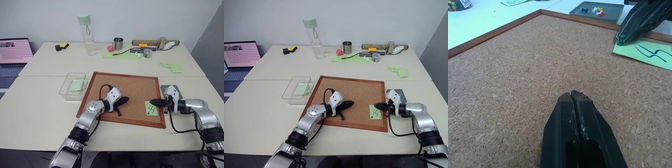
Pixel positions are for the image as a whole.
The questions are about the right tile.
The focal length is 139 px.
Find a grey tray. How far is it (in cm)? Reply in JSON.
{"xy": [577, 10], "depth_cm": 28.1}
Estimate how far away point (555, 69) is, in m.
0.14
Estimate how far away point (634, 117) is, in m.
0.10
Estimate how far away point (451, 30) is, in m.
0.24
